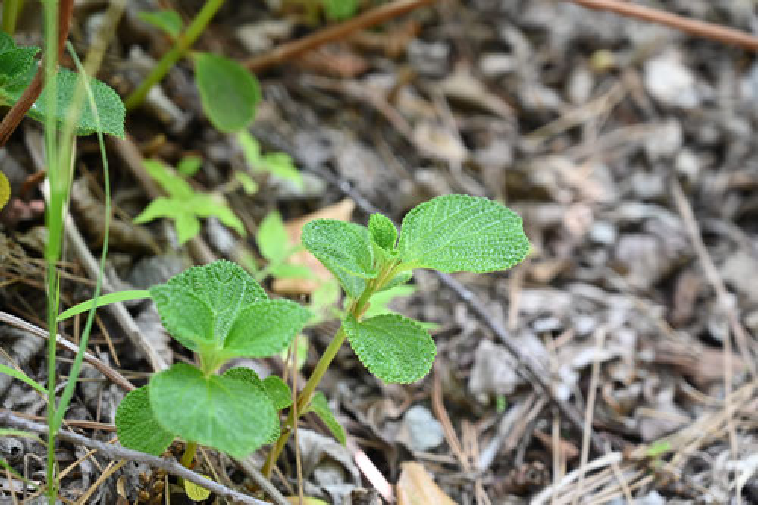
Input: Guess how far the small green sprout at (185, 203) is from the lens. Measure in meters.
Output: Close to 0.353 m.
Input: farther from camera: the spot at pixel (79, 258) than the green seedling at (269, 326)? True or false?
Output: true
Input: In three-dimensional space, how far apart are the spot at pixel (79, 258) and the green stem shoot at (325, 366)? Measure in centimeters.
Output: Looks like 10.6 cm.
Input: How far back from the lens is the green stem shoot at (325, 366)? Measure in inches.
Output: The camera is 10.5 in from the green stem shoot at (325, 366).
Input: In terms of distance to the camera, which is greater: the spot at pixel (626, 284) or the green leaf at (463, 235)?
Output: My answer is the spot at pixel (626, 284).
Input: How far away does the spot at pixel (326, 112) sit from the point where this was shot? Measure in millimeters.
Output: Maybe 484 mm.
